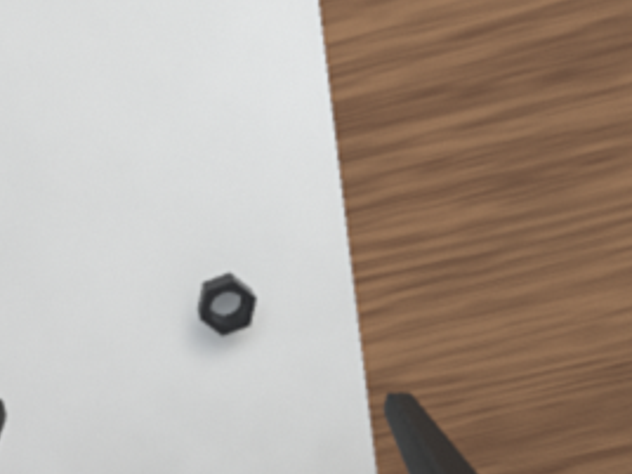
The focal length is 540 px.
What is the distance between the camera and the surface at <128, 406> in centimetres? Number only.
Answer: 20.2
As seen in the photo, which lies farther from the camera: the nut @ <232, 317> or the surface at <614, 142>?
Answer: surface at <614, 142>
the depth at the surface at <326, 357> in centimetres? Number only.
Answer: 22.3
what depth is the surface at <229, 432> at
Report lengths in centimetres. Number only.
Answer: 21.9
